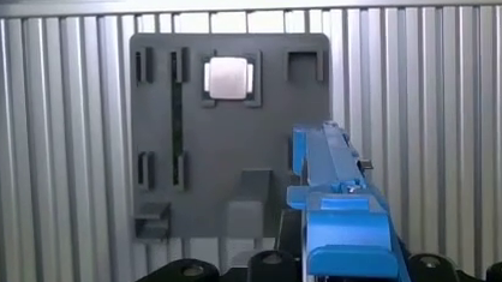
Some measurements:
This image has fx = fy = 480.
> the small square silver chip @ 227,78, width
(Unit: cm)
That'd be about 5.1 cm.
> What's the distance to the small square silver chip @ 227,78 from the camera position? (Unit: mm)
Its depth is about 482 mm.
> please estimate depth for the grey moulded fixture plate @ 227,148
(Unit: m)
Roughly 0.492 m from the viewpoint.
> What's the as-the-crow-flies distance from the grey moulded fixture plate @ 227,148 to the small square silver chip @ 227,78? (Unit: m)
Looks like 0.073 m.
